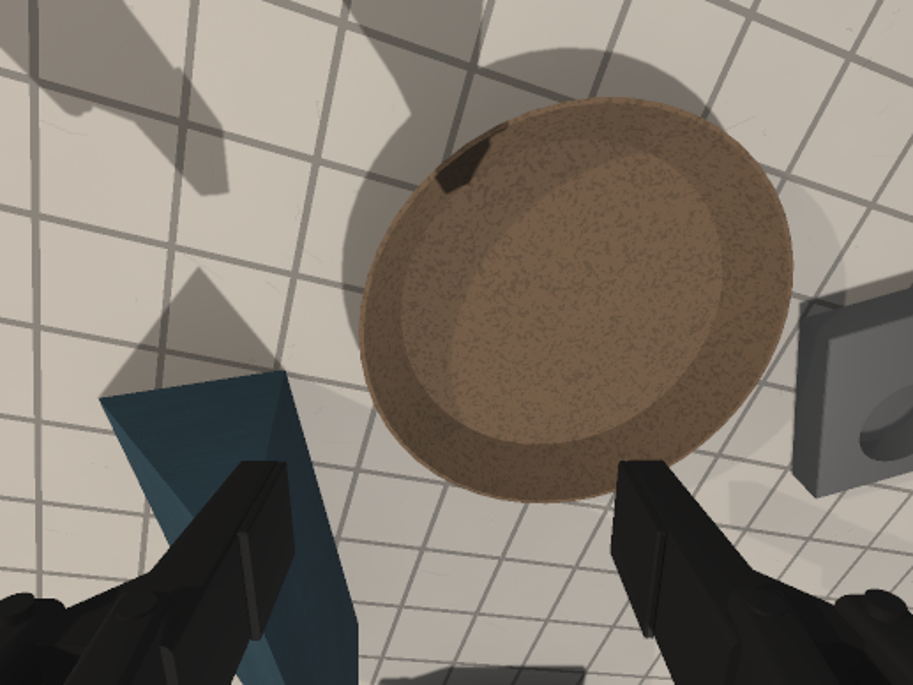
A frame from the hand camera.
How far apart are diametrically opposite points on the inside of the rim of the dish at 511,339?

Approximately 5.7 in

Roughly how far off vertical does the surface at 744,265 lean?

Approximately 34°

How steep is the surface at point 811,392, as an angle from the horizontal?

Approximately 90°

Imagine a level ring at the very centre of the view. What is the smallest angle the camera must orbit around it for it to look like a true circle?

Approximately 28°

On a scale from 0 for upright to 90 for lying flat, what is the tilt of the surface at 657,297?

Approximately 90°

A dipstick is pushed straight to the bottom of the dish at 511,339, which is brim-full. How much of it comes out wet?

Approximately 0.8 in

